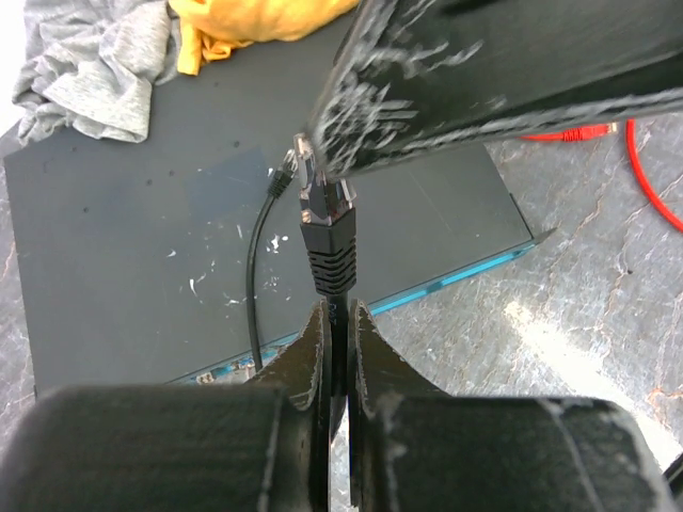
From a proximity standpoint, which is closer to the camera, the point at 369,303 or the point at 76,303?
the point at 369,303

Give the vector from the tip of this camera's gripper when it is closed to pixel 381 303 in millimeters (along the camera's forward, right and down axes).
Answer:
(184, 29, 18)

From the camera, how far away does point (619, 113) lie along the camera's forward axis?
0.066m

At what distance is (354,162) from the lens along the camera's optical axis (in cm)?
8.3

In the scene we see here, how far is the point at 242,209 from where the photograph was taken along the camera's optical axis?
1.211 feet

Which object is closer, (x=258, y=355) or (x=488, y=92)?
(x=488, y=92)

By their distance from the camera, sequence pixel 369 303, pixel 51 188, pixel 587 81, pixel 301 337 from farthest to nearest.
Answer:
pixel 51 188 > pixel 369 303 > pixel 301 337 > pixel 587 81

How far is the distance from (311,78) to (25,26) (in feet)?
1.106

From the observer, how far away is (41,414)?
33 millimetres

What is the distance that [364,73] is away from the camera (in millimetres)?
72

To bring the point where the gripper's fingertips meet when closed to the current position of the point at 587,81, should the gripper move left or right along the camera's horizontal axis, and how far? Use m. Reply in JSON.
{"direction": "right", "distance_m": 0.042}

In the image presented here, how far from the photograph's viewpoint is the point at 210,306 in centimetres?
35.3

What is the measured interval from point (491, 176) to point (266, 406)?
1.101 feet

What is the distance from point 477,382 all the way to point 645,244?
182 mm

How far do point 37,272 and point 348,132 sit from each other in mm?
429

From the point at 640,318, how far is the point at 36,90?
0.614 metres

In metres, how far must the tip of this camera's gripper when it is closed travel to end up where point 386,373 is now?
0.067

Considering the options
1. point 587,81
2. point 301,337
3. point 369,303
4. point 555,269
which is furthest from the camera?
point 555,269

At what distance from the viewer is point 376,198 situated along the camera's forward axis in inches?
13.77

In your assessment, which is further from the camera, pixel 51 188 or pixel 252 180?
pixel 51 188

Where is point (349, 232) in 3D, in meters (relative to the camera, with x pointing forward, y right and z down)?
(0.106, 0.000, -0.007)

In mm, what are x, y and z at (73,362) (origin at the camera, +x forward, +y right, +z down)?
(363, -241, 92)

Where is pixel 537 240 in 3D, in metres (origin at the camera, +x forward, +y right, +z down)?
(0.353, 0.161, -0.015)

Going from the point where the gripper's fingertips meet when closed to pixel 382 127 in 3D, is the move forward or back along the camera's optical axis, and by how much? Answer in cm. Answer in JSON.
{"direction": "back", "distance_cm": 7.1}

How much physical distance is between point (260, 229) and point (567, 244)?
26.4 centimetres

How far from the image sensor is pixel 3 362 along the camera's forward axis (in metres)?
0.424

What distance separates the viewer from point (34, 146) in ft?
1.389
